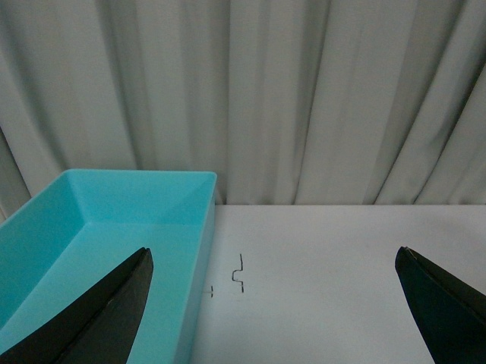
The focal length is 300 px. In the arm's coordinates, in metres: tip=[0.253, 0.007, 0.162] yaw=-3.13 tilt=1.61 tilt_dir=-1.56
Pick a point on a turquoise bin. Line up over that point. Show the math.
Turquoise bin: at (144, 227)
Spot straight below the gripper: below the image
Error right in the image: about -0.166 m
Error up in the image: about 0.336 m
Image right, in the arm's axes = (cos(yaw), sin(yaw)) = (cos(-3.13), sin(-3.13)) = (-1.000, -0.012)
Image up, in the arm's axes = (-sin(yaw), cos(yaw)) = (0.012, -1.000)
Move = error right * image right + error up * image up = -0.166 * (-1.000, -0.012) + 0.336 * (0.012, -1.000) = (0.170, -0.334) m
New position = tip + move = (0.253, 0.007) + (0.170, -0.334) = (0.423, -0.327) m
Length of the move = sqrt(0.170^2 + (-0.334)^2) = 0.375 m
Lined up to begin with (within 0.02 m)? 0.375 >= 0.02, so no
